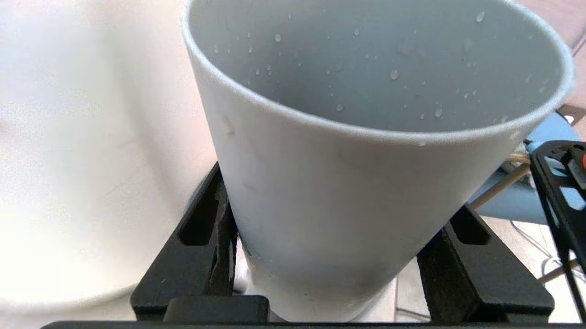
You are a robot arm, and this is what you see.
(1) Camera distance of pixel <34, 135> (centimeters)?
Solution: Roughly 9.4 centimeters from the viewpoint.
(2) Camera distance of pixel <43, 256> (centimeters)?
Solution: Roughly 13.0 centimeters from the viewpoint.
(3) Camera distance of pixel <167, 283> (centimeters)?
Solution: Roughly 7.0 centimeters from the viewpoint.
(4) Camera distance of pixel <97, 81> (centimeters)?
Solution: Roughly 9.7 centimeters from the viewpoint.
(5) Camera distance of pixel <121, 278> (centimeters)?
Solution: Roughly 15.9 centimeters from the viewpoint.
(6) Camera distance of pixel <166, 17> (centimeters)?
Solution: Roughly 11.0 centimeters from the viewpoint.
